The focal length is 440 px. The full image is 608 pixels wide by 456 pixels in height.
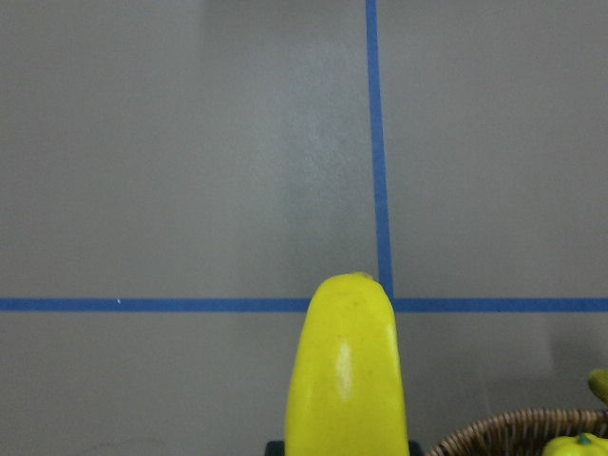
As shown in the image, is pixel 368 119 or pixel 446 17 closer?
pixel 368 119

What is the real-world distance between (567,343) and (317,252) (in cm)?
18.6

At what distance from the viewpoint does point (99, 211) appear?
14.32 inches

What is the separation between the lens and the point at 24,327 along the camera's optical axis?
1.093 feet

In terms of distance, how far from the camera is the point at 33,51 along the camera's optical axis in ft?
1.417

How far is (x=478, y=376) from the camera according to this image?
30.0 centimetres

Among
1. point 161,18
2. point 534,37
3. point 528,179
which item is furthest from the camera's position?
point 161,18

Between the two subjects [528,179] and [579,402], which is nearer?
[579,402]

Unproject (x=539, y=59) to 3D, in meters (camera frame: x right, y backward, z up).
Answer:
(0.209, -0.389, 0.149)

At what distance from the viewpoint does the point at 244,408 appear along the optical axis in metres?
0.303

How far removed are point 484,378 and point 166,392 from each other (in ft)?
0.724

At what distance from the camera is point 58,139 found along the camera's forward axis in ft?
1.288

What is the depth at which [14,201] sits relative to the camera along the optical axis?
0.372 m

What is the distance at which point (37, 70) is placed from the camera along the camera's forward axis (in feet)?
1.387

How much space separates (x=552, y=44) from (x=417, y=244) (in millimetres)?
233

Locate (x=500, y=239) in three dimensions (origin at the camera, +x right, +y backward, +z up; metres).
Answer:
(0.149, -0.332, -0.010)

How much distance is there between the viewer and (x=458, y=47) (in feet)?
1.310

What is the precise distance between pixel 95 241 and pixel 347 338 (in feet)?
0.896

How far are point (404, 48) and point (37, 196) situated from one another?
349 millimetres

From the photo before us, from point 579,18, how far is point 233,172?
0.348 meters

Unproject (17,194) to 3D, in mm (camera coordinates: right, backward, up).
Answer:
(-246, -375, 28)

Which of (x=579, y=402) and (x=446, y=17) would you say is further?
(x=446, y=17)

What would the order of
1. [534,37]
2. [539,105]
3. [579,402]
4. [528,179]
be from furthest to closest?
[534,37], [539,105], [528,179], [579,402]
